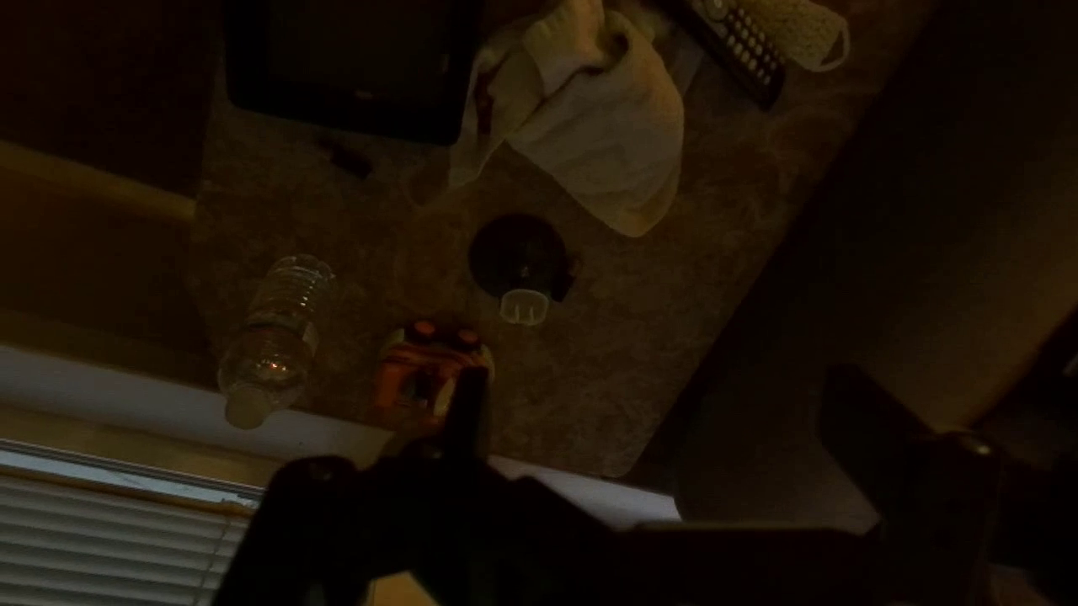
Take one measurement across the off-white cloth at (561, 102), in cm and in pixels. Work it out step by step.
Real size ≈ 17.5 cm
Edge pixels: (472, 78), (682, 136)
Size in pixels = √((682 - 472)² + (136 - 78)²) = 218 px
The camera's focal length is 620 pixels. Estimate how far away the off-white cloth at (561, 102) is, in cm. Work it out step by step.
Depth = focal length × real size / size in pixels = 620 × 17.5 / 218 = 49.8 cm
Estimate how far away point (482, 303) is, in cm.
62.9
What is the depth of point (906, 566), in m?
0.08
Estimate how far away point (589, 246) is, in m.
0.61
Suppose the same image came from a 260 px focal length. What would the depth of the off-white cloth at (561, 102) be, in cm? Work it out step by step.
Depth = focal length × real size / size in pixels = 260 × 17.5 / 218 = 20.9 cm
